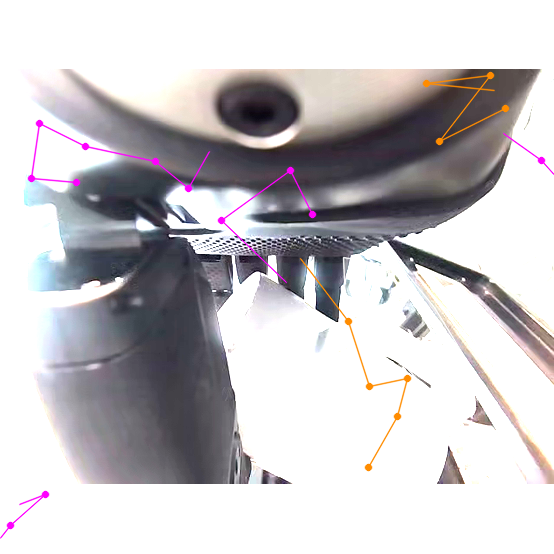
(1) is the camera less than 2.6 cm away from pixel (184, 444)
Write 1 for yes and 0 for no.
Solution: 0
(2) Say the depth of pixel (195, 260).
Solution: 6.3 cm.
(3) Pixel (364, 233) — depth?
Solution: 6.9 cm.
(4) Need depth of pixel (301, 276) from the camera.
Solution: 12.8 cm.
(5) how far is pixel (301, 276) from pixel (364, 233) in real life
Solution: 6.1 cm.
